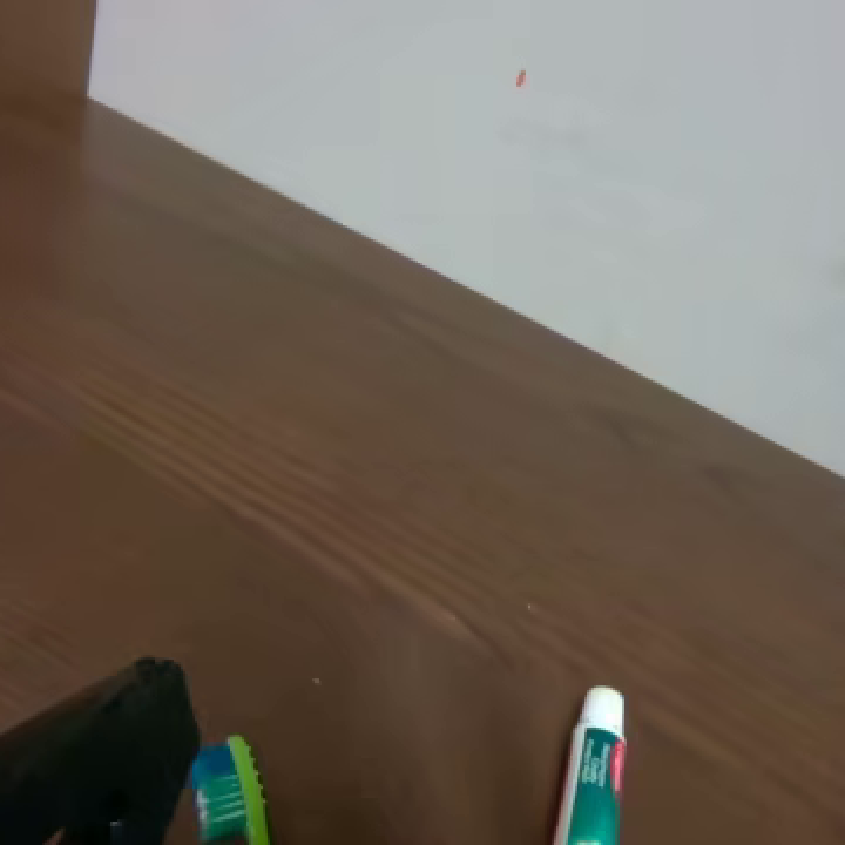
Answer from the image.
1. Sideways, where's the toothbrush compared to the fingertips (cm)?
Left: 9.1 cm
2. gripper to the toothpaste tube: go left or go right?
Right
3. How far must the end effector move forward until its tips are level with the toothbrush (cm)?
8.4 cm
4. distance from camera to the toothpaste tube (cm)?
26.7 cm
